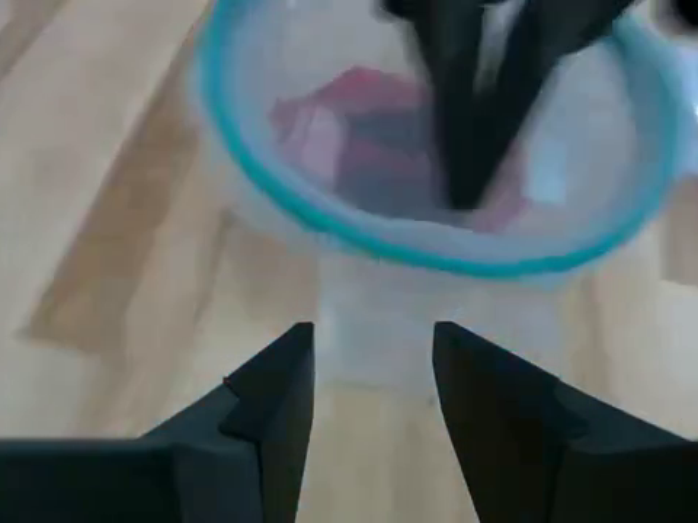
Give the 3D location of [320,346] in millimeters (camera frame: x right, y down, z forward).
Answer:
(-11, 34, 186)

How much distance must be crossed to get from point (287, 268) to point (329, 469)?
8.1cm

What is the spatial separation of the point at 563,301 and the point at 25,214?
0.771 feet

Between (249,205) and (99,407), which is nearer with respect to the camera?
(99,407)

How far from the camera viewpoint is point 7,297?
171 millimetres

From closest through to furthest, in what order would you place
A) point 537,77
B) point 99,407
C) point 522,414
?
point 522,414
point 537,77
point 99,407

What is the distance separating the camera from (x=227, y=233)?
0.200 metres

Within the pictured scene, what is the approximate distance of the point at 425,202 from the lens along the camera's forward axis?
9.00 inches

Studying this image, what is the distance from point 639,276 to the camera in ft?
0.763

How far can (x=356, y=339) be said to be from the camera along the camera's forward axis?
190 millimetres

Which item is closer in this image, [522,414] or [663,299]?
[522,414]

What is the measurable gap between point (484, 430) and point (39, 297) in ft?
0.552

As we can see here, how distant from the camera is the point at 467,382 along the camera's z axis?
0.087 meters

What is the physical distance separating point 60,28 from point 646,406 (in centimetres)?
32.8

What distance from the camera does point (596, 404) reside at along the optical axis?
68 mm

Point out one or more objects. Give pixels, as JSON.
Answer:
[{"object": "clear wall", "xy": [375, 314]}]

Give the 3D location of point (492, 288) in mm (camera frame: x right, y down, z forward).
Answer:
(64, 12, 214)

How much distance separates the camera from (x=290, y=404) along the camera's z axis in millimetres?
74
